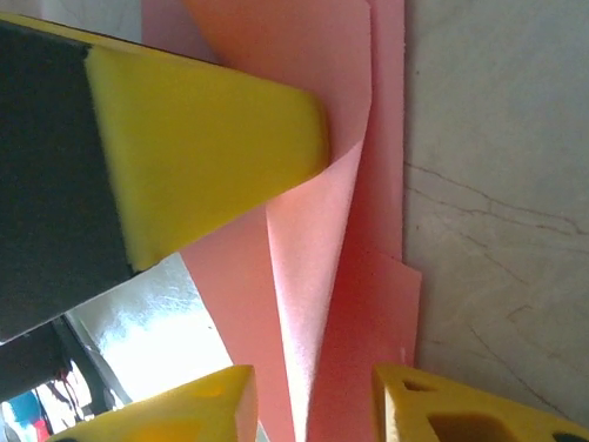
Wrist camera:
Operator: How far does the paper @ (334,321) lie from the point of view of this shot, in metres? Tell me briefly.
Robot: The distance between the lens and the paper @ (334,321) is 0.107 m.
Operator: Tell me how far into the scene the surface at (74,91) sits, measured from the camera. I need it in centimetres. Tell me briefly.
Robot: Along the camera's viewing axis, the surface at (74,91) is 6.6 cm out.
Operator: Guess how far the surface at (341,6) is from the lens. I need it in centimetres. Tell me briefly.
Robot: The z-distance from the camera to the surface at (341,6) is 8.3 cm.
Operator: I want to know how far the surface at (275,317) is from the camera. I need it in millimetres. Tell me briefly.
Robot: The surface at (275,317) is at a depth of 129 mm.
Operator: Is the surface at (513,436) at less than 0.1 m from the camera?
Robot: yes
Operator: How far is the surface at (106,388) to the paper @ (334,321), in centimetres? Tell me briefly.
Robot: From the surface at (106,388) to the paper @ (334,321) it is 29.6 cm.
